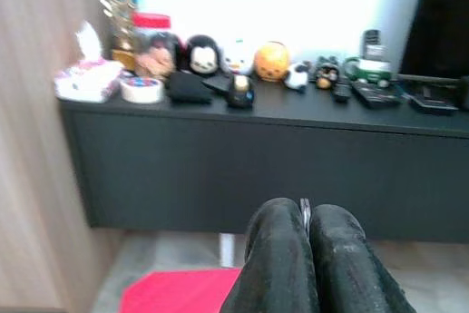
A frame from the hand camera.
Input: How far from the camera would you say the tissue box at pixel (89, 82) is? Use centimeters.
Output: It's roughly 75.2 centimeters from the lens.
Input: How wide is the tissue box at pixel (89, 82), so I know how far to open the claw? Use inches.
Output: About 3.4 inches.
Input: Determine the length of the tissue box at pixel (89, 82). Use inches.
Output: Best guess, 5.1 inches.
